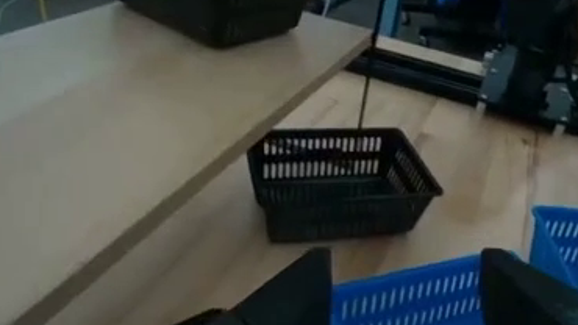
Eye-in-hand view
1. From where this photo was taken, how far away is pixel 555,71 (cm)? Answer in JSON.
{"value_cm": 63.6}
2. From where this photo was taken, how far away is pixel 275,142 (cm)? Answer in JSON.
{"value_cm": 48.9}
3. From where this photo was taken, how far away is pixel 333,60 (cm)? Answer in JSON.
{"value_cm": 38.8}
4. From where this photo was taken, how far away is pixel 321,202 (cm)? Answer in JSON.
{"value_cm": 40.6}
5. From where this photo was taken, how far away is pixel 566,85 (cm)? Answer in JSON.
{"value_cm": 67.7}
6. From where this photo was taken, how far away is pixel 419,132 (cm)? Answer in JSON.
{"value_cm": 61.2}
